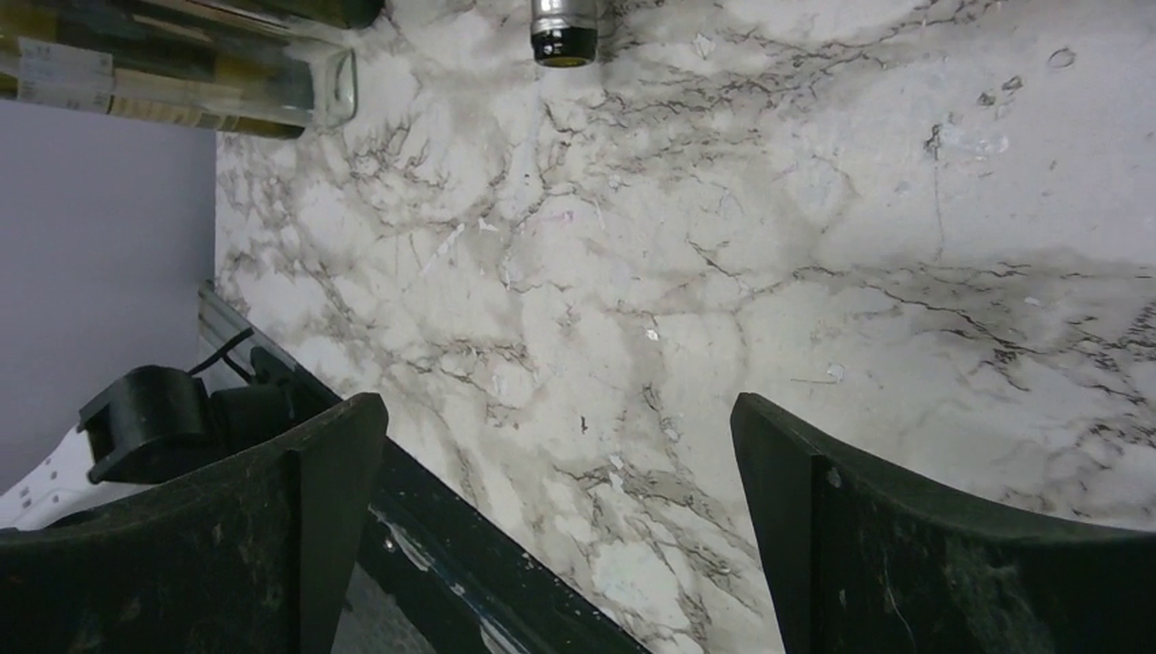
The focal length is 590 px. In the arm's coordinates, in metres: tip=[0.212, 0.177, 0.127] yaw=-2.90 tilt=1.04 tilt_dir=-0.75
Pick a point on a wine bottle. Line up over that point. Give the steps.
Wine bottle: at (122, 57)
Spot straight below the gripper: (769, 364)
Offset right in the image ~ -0.387 m
Offset up in the image ~ 0.187 m
Image right, in the arm's axes = (cos(yaw), sin(yaw)) = (cos(-2.90), sin(-2.90)) = (-0.971, -0.239)
Image up, in the arm's axes = (-sin(yaw), cos(yaw)) = (0.239, -0.971)
Move = offset right * image right + offset up * image up = -0.387 * (-0.971, -0.239) + 0.187 * (0.239, -0.971) = (0.420, -0.089) m
Goal = tip + move = (0.212, 0.177) + (0.420, -0.089) = (0.632, 0.088) m
Length of the move = sqrt(0.420**2 + (-0.089)**2) = 0.429 m
Lined up before moving (within 0.02 m)? 0.429 >= 0.02, so no
